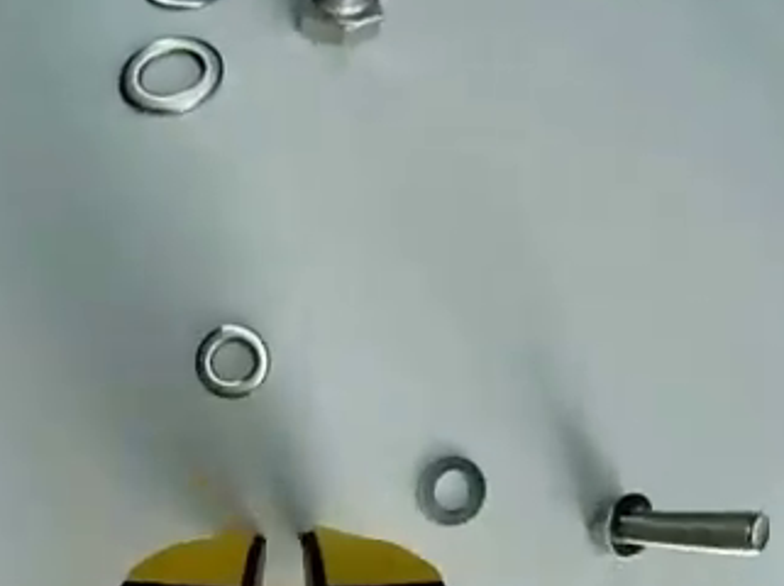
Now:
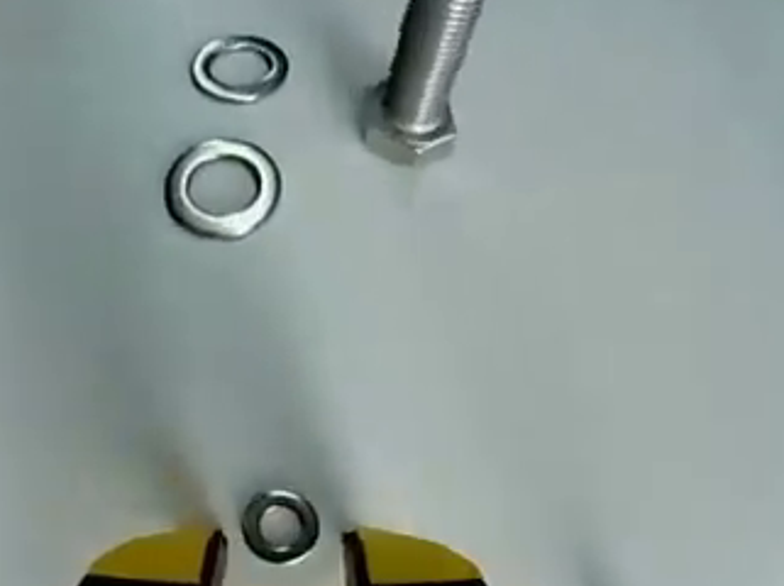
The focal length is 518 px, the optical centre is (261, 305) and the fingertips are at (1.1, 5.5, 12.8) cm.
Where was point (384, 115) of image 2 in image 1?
[315, 3]
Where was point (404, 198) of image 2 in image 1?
[337, 73]
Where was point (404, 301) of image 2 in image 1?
[340, 155]
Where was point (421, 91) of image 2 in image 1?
out of view
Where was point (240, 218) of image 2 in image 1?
[186, 95]
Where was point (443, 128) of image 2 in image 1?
[370, 9]
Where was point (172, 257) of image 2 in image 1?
[127, 136]
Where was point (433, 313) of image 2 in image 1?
[369, 164]
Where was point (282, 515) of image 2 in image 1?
[233, 351]
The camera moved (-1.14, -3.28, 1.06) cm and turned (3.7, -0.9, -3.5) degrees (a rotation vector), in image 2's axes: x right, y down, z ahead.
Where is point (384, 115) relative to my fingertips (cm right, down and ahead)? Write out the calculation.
In image 1: (315, 3)
Lens distortion: too large to triangulate
Depth ≈ 15.3 cm
Right of the camera ≈ 3.9 cm
Down from the camera ≈ -6.0 cm
From the fingertips = (right, down, depth) - fingertips = (3.9, -6.0, 15.3) - (1.1, 5.5, 12.8) = (2.8, -11.5, 2.5) cm
Would closing now pinch that exact spot? no
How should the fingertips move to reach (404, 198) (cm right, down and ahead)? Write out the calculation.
In image 1: (337, 73)
Lens distortion: too large to triangulate
Depth ≈ 15.5 cm
Right of the camera ≈ 4.5 cm
Down from the camera ≈ -3.3 cm
From the fingertips = (right, down, depth) - fingertips = (4.5, -3.3, 15.5) - (1.1, 5.5, 12.8) = (3.4, -8.8, 2.7) cm
Would closing now pinch that exact spot? no
